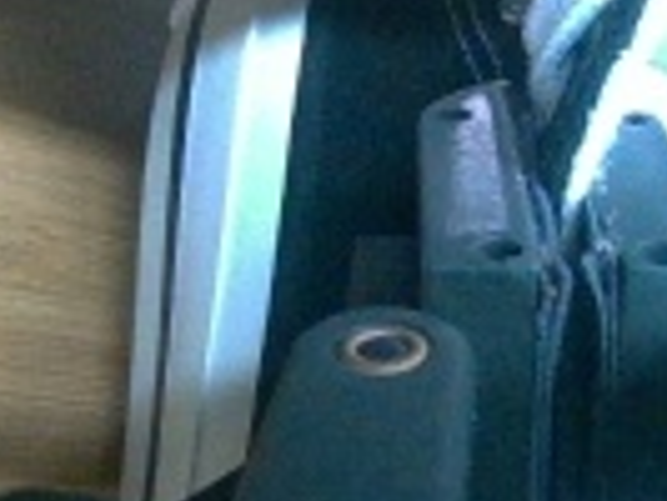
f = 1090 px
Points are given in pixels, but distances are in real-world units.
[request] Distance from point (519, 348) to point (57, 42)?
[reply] 126 millimeters
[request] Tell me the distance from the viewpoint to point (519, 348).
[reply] 80 millimeters
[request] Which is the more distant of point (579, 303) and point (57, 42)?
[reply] point (57, 42)
